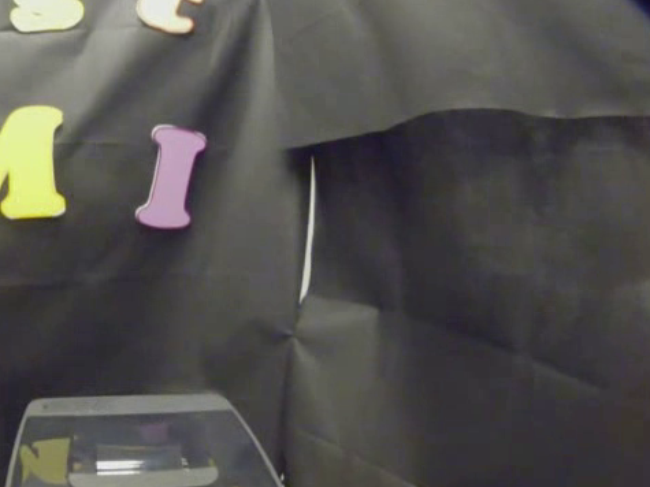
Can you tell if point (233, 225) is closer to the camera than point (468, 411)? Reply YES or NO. NO
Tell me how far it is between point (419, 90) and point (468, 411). That's roughly 69 cm.
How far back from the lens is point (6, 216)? About 80 cm from the camera.
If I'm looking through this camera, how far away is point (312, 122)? Its depth is about 106 cm.
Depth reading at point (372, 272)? The depth is 99 cm.
